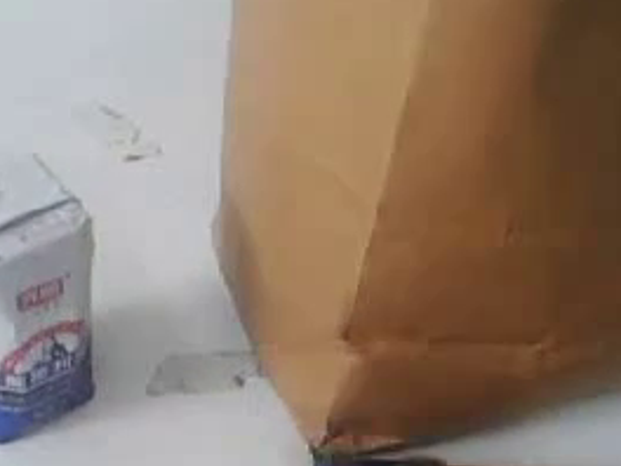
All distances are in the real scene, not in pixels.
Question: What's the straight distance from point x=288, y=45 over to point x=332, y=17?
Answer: The Euclidean distance from point x=288, y=45 to point x=332, y=17 measures 34 mm.

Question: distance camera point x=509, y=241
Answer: Looking through the camera, point x=509, y=241 is about 372 mm away.

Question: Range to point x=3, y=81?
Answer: The distance from the camera to point x=3, y=81 comes out to 608 mm.

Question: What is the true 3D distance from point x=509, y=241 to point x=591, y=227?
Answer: The estimated distance from point x=591, y=227 to point x=509, y=241 is 31 mm.

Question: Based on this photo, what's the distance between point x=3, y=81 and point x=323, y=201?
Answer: The 3D distance between point x=3, y=81 and point x=323, y=201 comes to 277 mm.

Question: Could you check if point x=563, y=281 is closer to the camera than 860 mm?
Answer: yes

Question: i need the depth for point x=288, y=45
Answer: From the viewpoint of this photo, point x=288, y=45 is 381 mm away.

